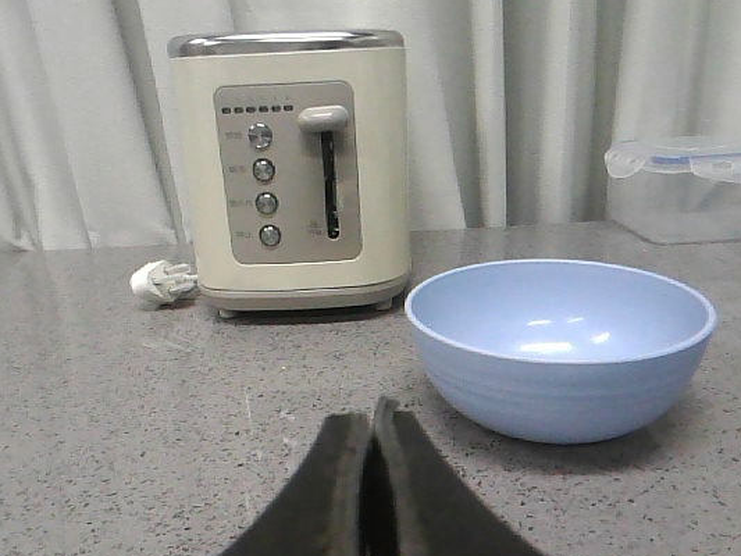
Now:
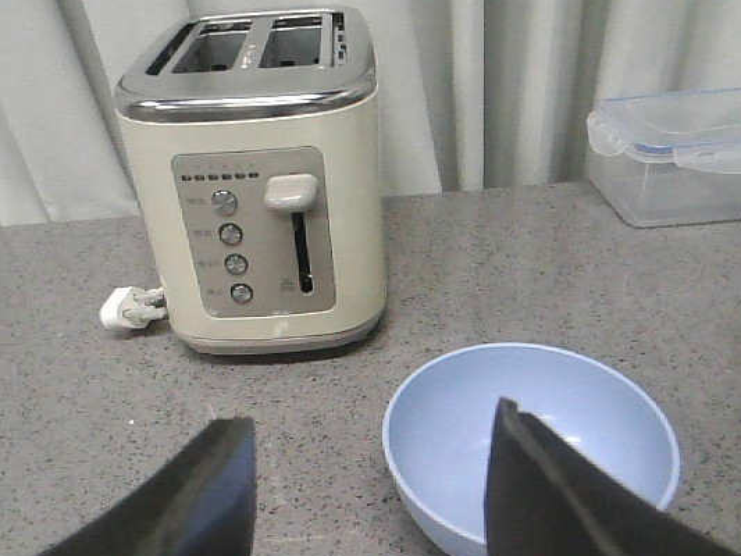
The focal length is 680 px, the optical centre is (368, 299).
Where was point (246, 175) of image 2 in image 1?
[282, 108]
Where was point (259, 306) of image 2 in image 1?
[286, 251]
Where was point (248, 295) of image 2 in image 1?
[276, 238]
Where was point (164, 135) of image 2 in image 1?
[209, 68]
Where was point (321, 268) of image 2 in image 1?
[348, 213]
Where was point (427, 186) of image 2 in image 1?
[451, 223]
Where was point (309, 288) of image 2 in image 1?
[335, 233]
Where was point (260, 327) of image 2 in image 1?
[286, 276]
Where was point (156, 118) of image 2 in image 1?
[203, 54]
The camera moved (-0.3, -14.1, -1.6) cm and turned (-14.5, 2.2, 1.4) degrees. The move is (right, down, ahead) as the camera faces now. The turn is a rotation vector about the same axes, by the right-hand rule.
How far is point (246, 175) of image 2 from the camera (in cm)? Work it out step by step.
Match in image 1: (282, 108)
Lens distortion: small
With the camera's turn undone = (282, 108) rotated by (14.5, -2.2, -1.4) degrees = (236, -96)
Shift in y = -96 - 175 = -271 px
Pixels from centre = -96 - 299 = -395 px
Depth = (focal length × move down - pixels from centre × move ahead) / shift = (680 × (-14.1) - (-395) × (-1.6)) / (-271) = (-9588 - 632) / (-271) = -10220 / (-271) = 37.7 cm
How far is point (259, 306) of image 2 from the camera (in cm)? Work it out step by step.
Match in image 1: (286, 251)
Lens distortion: small
With the camera's turn undone = (286, 251) rotated by (14.5, -2.2, -1.4) degrees = (251, 73)
Shift in y = 73 - 306 = -233 px
Pixels from centre = 73 - 299 = -226 px
Depth = (focal length × move down - pixels from centre × move ahead) / shift = (680 × (-14.1) - (-226) × (-1.6)) / (-233) = (-9588 - 361.6) / (-233) = -9949.6 / (-233) = 42.7 cm
